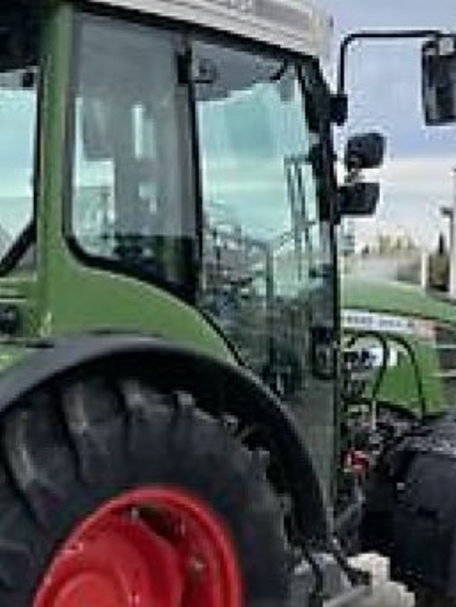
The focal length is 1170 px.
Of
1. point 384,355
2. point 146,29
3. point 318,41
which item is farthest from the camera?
point 384,355

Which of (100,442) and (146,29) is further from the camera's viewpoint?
(146,29)

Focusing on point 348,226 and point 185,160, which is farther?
point 348,226

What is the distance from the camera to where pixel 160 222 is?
332 centimetres

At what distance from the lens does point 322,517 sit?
3609 mm

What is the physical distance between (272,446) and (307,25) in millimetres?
1400

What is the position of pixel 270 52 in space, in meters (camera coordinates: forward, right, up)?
(3.82, 0.13, 0.78)

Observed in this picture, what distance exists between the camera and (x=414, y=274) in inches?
1023

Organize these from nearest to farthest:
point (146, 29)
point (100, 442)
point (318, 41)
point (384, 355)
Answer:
point (100, 442) < point (146, 29) < point (318, 41) < point (384, 355)

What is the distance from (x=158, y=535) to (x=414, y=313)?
6.90 feet

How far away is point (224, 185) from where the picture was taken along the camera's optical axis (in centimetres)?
360

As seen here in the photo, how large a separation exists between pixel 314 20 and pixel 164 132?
36.1 inches

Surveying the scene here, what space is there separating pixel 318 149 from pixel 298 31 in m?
0.39

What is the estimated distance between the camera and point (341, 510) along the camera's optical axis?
430 cm

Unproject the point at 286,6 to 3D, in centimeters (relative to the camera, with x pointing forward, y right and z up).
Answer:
(387, 18, 93)

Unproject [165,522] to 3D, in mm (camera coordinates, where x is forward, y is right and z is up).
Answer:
(3164, -167, -600)

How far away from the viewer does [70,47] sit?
9.84 ft

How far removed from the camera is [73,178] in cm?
300

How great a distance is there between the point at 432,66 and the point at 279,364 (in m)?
1.09

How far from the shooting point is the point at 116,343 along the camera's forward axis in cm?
286

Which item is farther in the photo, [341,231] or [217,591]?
[341,231]

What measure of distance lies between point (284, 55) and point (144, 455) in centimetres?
159

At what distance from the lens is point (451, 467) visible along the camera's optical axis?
169 inches
